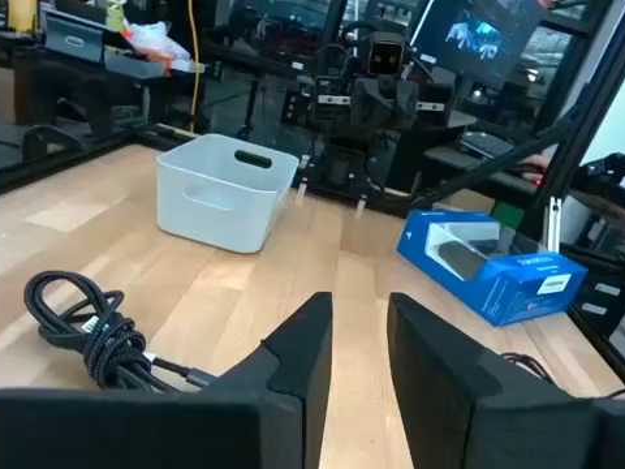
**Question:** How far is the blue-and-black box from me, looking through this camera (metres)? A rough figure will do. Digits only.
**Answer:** 0.49

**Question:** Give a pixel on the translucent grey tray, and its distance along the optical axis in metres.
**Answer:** (227, 193), 0.45 metres

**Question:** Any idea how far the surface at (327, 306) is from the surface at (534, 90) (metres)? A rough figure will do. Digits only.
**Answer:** 3.70

